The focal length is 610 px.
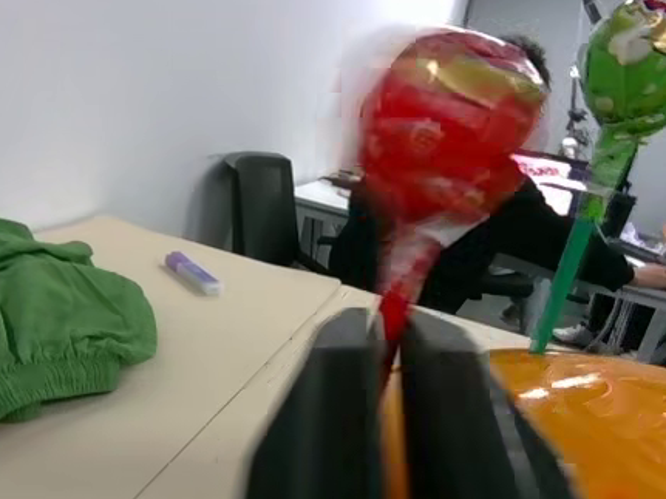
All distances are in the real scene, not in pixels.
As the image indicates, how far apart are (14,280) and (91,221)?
1.454 feet

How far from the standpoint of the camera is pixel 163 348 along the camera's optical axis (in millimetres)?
578

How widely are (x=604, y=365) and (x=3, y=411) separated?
1.233ft

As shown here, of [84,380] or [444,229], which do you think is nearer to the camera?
[444,229]

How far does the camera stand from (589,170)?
13.2 centimetres

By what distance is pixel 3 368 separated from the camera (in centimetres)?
40.4

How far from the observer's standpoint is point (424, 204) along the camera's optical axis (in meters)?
0.103

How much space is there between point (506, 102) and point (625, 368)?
7.3 cm

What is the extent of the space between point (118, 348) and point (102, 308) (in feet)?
0.249

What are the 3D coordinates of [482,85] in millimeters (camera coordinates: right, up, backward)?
(25, 27, -104)

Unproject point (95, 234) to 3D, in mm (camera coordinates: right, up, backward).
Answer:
(-335, 21, -866)

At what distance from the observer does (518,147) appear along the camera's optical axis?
0.105 metres

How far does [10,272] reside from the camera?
505 millimetres

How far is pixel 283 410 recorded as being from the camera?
0.071m

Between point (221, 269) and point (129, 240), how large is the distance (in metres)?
0.144

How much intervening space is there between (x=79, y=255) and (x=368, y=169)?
0.596m

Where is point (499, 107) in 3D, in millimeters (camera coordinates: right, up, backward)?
(28, 24, -103)

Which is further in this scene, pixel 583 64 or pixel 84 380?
pixel 84 380

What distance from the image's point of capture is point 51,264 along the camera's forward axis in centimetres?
54.5

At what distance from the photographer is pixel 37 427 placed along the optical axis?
41.4 cm
